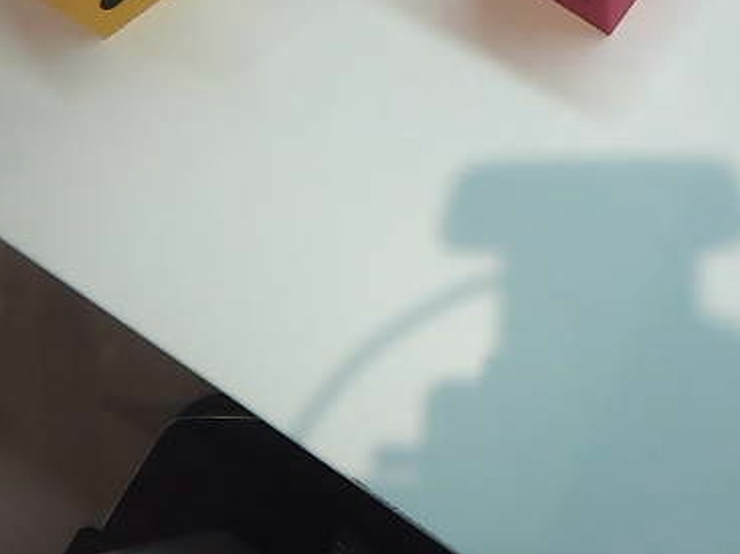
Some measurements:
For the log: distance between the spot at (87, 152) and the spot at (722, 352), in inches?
approx. 8.7 inches

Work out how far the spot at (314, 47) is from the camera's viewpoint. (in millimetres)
approx. 306 millimetres

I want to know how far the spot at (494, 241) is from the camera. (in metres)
approx. 0.284 metres

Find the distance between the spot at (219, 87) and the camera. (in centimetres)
approx. 31.4 centimetres

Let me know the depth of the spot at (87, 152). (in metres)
approx. 0.325 metres

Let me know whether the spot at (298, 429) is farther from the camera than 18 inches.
no

